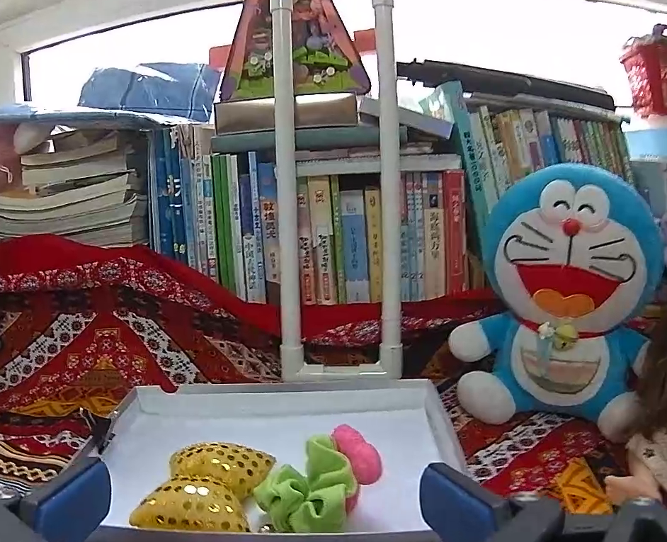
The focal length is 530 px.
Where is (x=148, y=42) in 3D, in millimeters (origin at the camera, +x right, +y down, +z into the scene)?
(-281, -373, 751)

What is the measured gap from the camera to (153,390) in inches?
19.67

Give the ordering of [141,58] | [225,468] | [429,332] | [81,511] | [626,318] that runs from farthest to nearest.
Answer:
[141,58] → [429,332] → [626,318] → [225,468] → [81,511]

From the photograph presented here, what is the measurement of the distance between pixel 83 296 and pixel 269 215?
230 mm

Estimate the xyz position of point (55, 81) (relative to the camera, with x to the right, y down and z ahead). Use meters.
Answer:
(-0.465, -0.345, 0.782)

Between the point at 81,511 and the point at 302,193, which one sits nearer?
the point at 81,511

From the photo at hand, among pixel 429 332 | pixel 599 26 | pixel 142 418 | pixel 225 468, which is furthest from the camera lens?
pixel 599 26

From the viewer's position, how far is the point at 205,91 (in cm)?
70.6

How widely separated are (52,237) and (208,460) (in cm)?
33.0

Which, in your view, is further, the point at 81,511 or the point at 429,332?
the point at 429,332

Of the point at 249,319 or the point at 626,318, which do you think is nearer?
the point at 626,318

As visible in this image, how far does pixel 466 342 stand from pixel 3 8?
89.7cm

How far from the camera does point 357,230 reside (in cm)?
60.4

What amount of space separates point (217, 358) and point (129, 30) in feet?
1.825

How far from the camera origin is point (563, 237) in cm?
41.4

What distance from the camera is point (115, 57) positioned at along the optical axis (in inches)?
29.98

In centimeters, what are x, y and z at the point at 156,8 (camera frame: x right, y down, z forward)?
(-25.7, -41.3, 71.0)

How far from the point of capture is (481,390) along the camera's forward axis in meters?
0.474

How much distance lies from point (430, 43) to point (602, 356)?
19.26 inches

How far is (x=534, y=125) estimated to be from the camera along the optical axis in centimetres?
57.5

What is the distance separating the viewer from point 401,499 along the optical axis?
35.5cm

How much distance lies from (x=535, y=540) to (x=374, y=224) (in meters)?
0.538

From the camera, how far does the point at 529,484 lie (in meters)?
0.366
